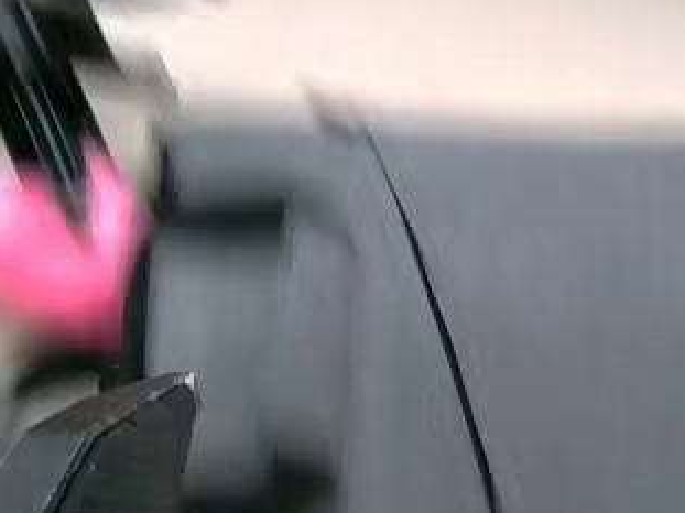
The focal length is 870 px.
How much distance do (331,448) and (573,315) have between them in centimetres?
12.2

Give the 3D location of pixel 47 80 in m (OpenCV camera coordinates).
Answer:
(-0.107, -0.063, 0.330)

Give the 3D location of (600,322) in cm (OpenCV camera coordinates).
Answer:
(10.3, 2.7, 34.0)

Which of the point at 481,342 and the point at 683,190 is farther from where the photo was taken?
the point at 683,190

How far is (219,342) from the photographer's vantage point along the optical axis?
1.020 ft

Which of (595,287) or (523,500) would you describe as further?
(595,287)

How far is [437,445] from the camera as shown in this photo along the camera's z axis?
280mm

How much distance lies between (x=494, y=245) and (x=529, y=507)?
14.5 cm

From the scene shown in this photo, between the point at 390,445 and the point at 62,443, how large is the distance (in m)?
0.21

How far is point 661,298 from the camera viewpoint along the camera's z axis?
0.36 metres

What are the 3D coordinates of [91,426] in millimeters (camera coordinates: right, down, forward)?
(-23, 15, 79)

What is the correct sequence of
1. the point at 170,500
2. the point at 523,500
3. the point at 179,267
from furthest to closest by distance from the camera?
the point at 179,267 → the point at 523,500 → the point at 170,500

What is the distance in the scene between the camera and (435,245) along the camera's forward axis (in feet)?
1.23

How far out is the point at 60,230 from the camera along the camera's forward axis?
0.32 metres

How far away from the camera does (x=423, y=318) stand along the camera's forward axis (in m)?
0.33

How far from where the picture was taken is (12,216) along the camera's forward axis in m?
0.31

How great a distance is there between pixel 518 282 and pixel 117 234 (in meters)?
0.16

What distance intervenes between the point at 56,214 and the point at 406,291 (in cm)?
13.3

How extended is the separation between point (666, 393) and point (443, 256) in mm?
109

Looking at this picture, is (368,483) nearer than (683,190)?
Yes

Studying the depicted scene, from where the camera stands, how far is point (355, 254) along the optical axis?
0.36 m

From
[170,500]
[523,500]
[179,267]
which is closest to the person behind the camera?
[170,500]

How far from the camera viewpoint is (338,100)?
48.6cm
